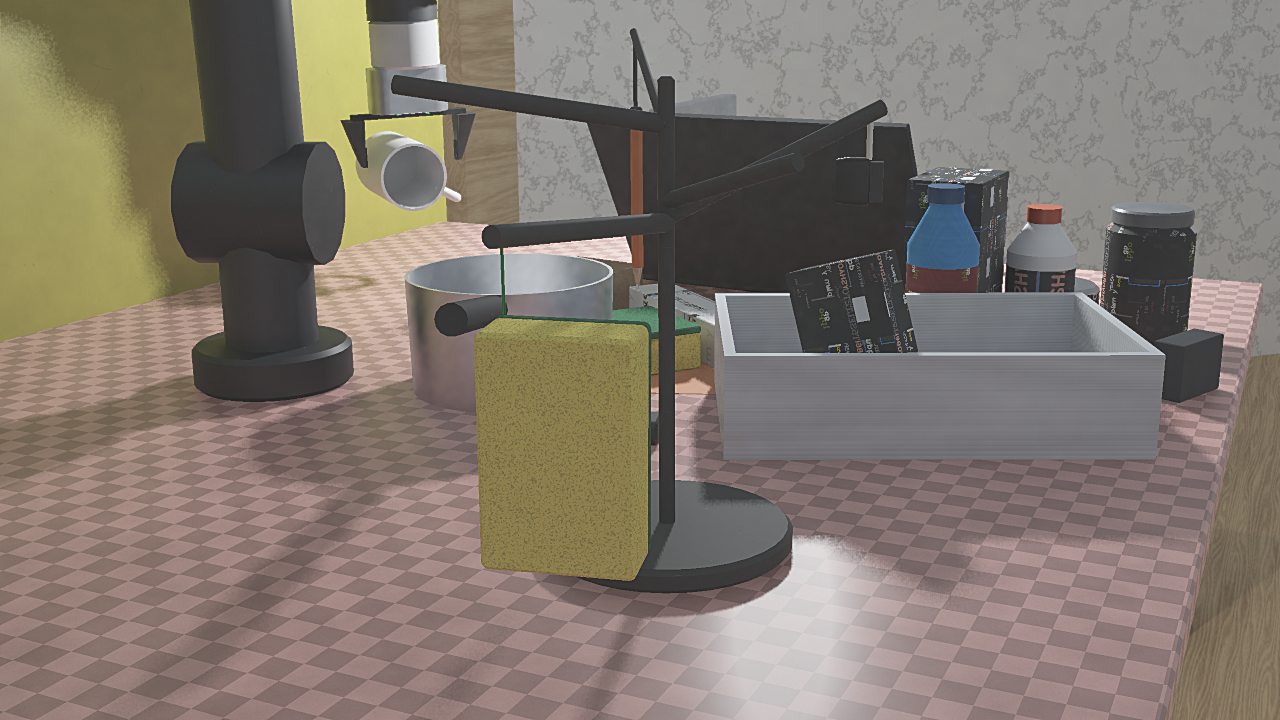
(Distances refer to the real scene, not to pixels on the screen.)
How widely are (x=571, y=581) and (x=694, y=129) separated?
2.317 ft

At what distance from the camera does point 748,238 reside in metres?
1.460

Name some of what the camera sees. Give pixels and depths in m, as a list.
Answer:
- box (1190, 363): 1.102 m
- sponge (564, 445): 0.631 m

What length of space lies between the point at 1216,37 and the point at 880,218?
11.881 ft

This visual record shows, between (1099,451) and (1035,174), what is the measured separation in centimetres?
358.1

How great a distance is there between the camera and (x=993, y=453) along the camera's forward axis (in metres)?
0.975

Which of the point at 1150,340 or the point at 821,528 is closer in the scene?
the point at 821,528

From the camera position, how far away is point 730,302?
3.763ft

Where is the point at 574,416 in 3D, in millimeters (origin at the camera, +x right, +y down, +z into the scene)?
(-29, 25, 626)

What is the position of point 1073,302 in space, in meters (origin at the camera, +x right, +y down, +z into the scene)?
(0.353, -0.047, 1.141)

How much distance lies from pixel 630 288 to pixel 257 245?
38.0 cm

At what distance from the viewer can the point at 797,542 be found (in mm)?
836

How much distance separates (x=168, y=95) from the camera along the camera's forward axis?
4.867 feet

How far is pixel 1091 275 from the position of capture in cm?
158.3

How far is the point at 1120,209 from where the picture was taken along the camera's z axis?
1259 mm

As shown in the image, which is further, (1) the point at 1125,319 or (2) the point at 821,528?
(1) the point at 1125,319

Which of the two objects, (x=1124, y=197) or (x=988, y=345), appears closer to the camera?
(x=988, y=345)

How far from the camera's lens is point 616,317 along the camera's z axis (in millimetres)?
1234
